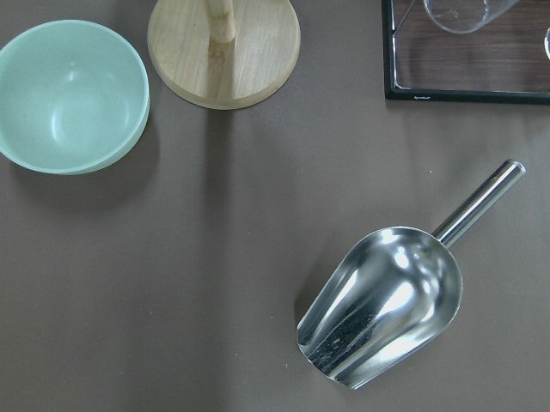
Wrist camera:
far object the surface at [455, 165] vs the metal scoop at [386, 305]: the surface at [455, 165]
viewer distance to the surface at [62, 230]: 358 mm
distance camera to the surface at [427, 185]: 380 mm
